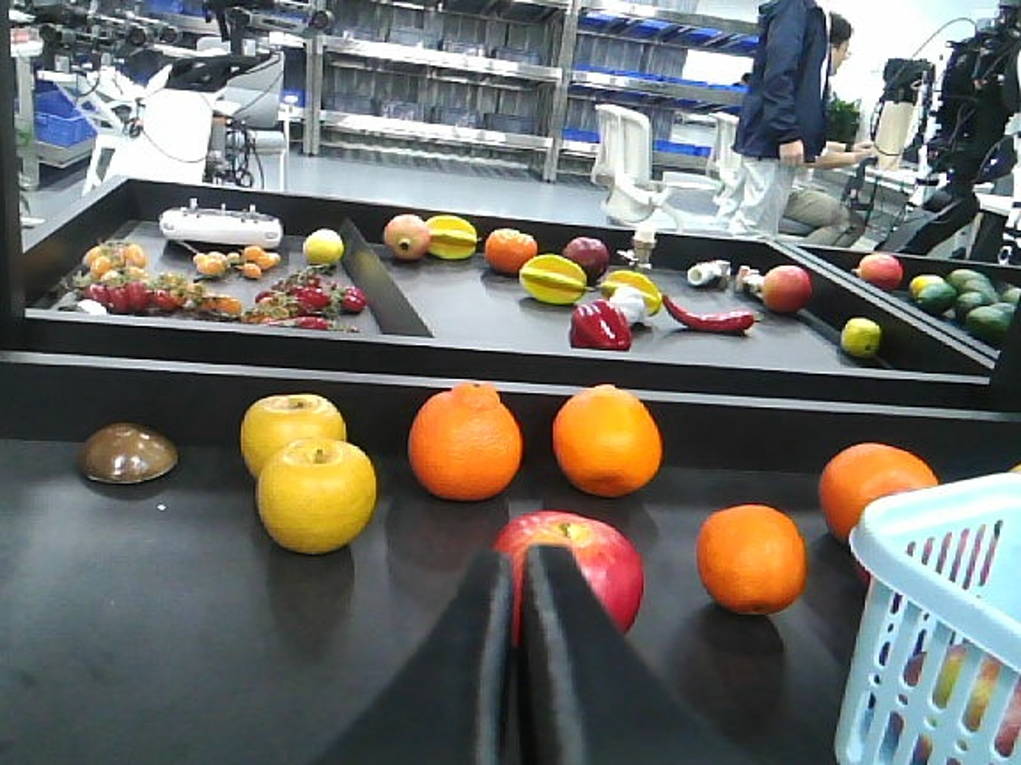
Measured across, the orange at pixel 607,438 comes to 9.0 centimetres.
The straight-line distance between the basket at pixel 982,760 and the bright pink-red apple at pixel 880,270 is 135.6 centimetres.
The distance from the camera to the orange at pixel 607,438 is 73.0 centimetres.
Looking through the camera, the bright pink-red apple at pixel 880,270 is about 162.4 centimetres away.
